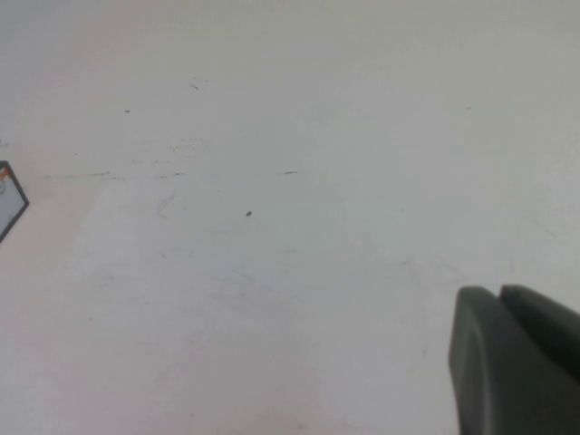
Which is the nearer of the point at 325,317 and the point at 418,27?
the point at 325,317

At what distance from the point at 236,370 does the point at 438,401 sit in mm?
102

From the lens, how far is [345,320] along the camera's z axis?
307 millimetres

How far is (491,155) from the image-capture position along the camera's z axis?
40.9cm

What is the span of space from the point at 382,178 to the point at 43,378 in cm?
25.3

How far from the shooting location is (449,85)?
0.492m

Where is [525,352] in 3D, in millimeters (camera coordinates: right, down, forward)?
(36, 19, 84)

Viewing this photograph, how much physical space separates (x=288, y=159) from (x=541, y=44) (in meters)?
0.292

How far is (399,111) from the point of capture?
46.6cm

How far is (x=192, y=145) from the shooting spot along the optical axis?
45.4 cm

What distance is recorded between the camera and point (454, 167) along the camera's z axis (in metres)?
0.403

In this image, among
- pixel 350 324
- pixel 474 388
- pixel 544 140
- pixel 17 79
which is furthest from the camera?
pixel 17 79

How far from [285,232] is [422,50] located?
29.0 cm

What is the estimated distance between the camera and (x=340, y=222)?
36.8 centimetres

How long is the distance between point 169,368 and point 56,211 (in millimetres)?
175

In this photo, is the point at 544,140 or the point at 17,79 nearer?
the point at 544,140

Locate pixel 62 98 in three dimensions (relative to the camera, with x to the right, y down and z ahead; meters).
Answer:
(-0.218, -0.126, 0.535)

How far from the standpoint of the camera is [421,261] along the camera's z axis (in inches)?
13.19

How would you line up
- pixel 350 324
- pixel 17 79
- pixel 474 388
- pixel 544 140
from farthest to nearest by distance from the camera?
pixel 17 79 > pixel 544 140 > pixel 350 324 > pixel 474 388

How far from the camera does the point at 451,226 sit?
35.6cm

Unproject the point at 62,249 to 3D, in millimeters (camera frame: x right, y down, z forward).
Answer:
(-152, 14, 372)

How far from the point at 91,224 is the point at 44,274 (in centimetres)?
4.9

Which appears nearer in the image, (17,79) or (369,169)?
(369,169)
